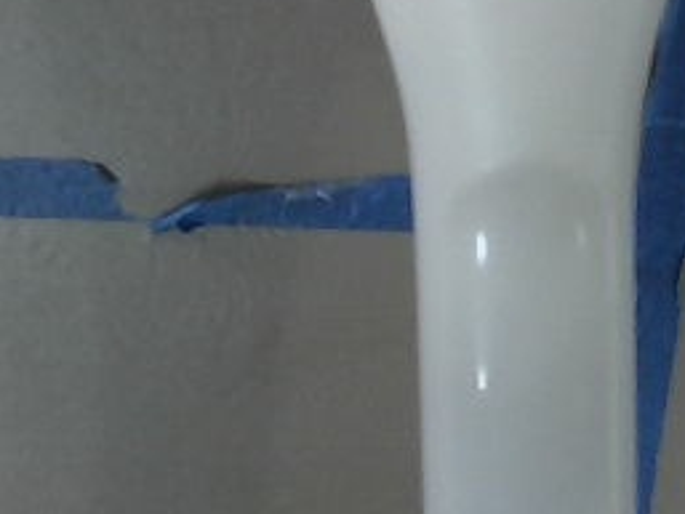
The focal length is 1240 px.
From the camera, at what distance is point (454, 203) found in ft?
0.390

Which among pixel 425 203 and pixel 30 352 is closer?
pixel 425 203

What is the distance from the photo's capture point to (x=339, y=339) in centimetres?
20.1

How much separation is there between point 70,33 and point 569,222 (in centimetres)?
9.3

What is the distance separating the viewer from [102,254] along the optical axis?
19.7cm

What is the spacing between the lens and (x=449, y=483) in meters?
0.125

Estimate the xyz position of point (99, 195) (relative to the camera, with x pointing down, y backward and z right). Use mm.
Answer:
(-9, -192, -37)

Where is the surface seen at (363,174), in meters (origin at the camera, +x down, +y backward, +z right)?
(-0.013, -0.188, 0.003)

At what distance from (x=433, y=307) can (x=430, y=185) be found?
0.013 meters

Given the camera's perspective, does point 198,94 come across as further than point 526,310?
Yes

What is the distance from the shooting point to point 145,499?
0.716 ft

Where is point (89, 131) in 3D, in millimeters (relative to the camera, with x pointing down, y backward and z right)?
(-19, -187, -38)

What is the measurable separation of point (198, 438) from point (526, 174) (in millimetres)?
112

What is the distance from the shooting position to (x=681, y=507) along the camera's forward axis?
213 millimetres

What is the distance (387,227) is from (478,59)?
0.263 feet

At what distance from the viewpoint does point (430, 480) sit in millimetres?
129

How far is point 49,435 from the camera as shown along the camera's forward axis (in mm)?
213

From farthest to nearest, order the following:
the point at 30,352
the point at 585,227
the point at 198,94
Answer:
the point at 30,352 → the point at 198,94 → the point at 585,227

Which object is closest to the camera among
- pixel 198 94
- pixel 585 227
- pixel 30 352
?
pixel 585 227

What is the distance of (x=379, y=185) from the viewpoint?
18.8 cm

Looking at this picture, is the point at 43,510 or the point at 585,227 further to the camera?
the point at 43,510

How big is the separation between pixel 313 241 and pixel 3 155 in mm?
48

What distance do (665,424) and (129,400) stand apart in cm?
8.9
